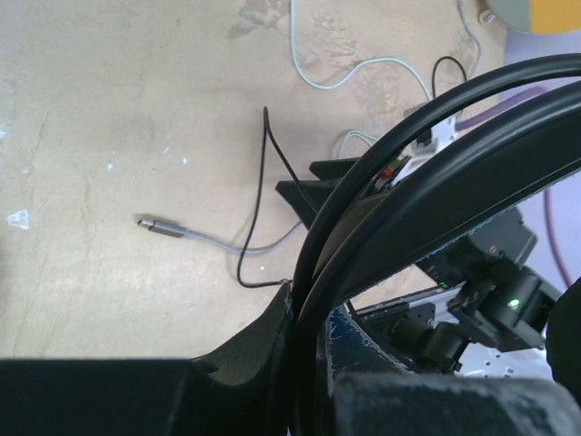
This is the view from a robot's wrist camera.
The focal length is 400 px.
depth from camera for the spot at <217, 206>
Report lengths in inches. Leave out the unit.
18.5
Please report the distance between the lens and the spot at <190, 72>. Report lengths in inches. Leave out the unit.
16.7
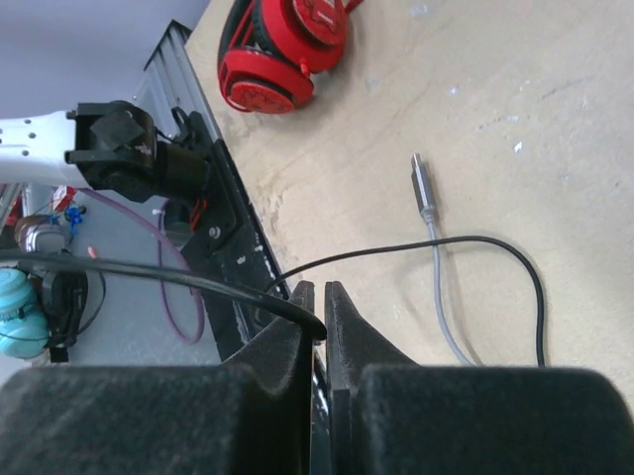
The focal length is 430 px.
depth from camera for the spot at <455, 156>
Report lengths in inches. Leave out the unit.
12.5
Please report the distance between the lens and the spot at <247, 336>. Report lengths in inches. Leave out the unit.
17.4
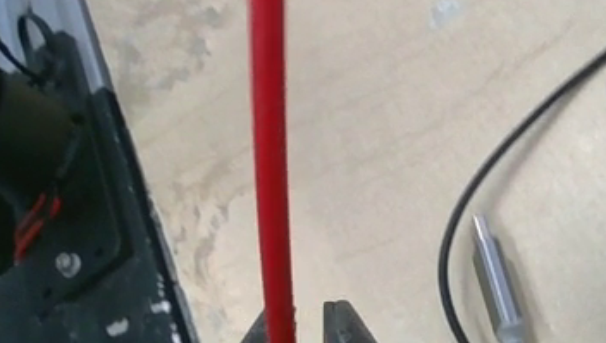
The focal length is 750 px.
depth from camera for the spot at <309, 114>
Report lengths in inches. Leave out the unit.
14.7
Please report the distance between the lens and the spot at <45, 321>. Report lengths in inches. Leave out the unit.
16.1
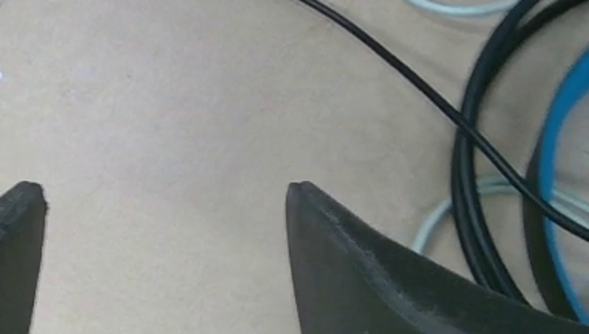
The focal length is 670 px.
depth from camera for the spot at <507, 127>
Report lengths in inches. Leave out the unit.
11.3
Please report the distance between the lens and the spot at <20, 262>. Report lengths in inches. Leave out the unit.
4.6
